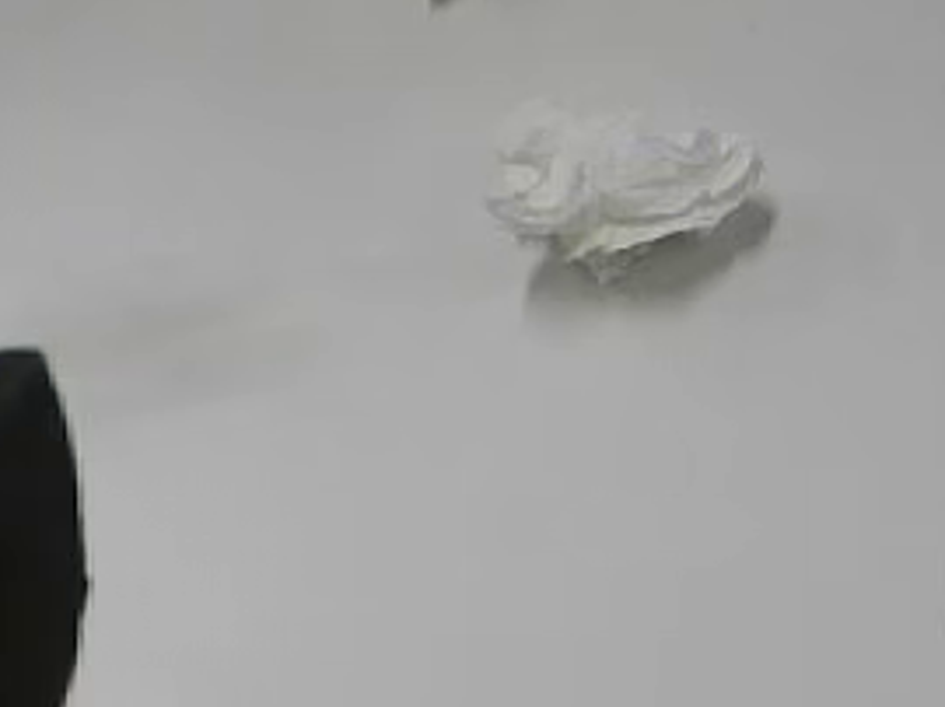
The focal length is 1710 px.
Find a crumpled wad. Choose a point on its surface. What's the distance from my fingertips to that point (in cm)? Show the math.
Where the fingertips would meet: pixel (533, 485), depth: about 12.1 cm
Crumpled wad: pixel (621, 187), depth: about 37.3 cm
Ahead = object depth - fingertip depth = 37.3 - 12.1 = 25.2 cm
Right of the fingertips: about 1.7 cm
Down from the fingertips: about -1.2 cm
Total distance = sqrt(ahead^2 + right^2 + down^2) = sqrt(25.2^2 + 1.7^2 + (-1.2)^2) = 25.3 cm
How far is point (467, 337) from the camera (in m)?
0.38
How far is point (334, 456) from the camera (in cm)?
36.4
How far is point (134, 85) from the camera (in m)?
0.43
